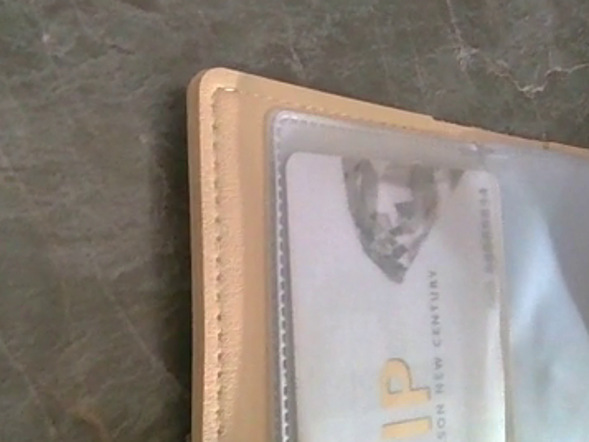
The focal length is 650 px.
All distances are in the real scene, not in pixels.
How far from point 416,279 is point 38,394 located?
69mm

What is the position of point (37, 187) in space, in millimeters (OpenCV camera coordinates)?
(-37, -5, 92)

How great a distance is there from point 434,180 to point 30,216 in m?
0.075

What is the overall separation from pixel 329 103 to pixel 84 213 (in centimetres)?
4.7

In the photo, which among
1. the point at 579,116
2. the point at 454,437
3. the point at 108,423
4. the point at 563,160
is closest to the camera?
the point at 108,423

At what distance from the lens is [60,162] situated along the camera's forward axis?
0.095 metres

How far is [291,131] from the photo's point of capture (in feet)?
0.360

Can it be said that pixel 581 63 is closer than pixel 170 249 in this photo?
No

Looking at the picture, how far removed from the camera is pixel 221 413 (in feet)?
0.319

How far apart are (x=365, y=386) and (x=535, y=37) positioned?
112mm

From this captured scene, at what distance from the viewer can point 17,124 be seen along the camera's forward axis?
9.2cm

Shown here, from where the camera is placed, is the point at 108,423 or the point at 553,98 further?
the point at 553,98

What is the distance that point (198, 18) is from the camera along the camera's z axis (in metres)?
0.112

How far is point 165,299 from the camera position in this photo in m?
0.102

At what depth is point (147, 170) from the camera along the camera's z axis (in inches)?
4.05

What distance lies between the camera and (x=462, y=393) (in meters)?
0.125

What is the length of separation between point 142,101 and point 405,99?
0.061m

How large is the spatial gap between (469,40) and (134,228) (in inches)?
3.85

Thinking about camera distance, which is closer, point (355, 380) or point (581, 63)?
point (355, 380)

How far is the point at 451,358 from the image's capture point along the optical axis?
12.4 centimetres

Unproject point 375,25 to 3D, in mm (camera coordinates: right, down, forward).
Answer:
(17, -41, 139)

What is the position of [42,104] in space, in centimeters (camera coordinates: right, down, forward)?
(-3.7, -1.7, 9.4)

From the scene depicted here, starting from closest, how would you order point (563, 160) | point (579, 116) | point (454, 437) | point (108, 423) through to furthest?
point (108, 423) < point (454, 437) < point (563, 160) < point (579, 116)
